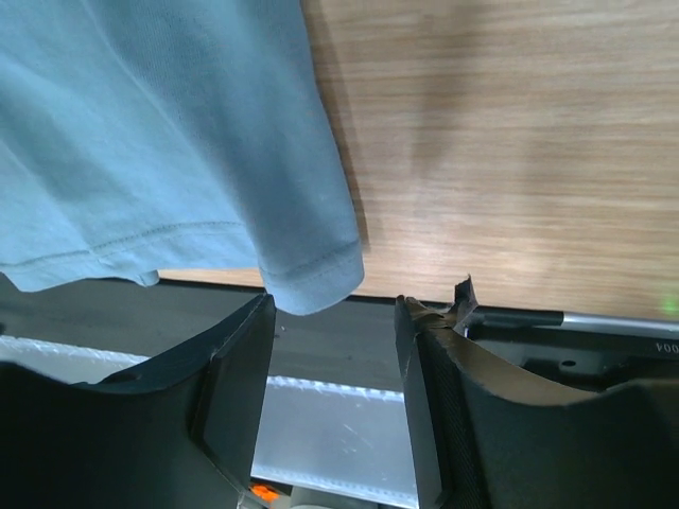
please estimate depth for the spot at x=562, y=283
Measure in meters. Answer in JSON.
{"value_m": 0.177}
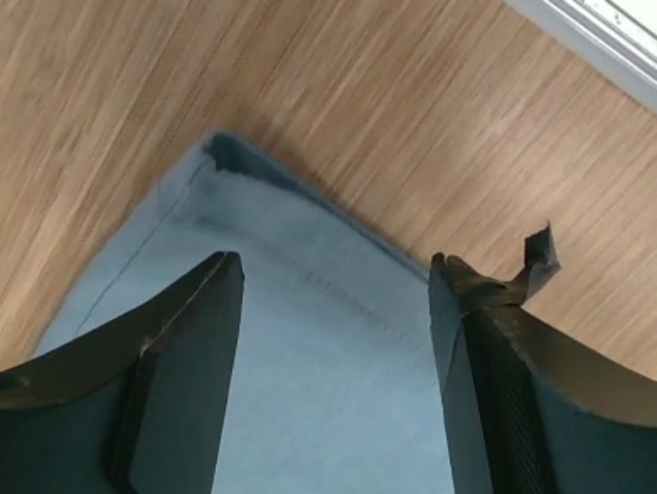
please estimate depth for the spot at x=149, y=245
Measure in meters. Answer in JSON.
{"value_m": 0.166}
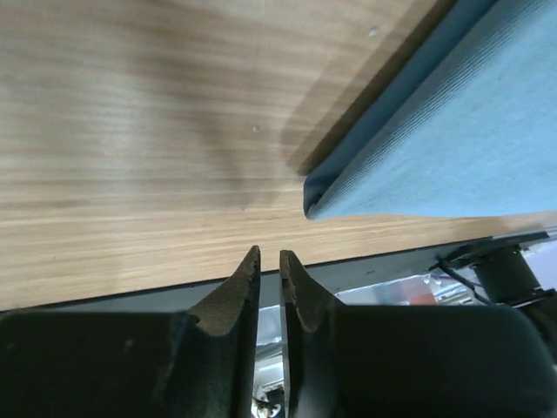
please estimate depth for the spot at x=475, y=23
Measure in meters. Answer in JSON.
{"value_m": 0.085}
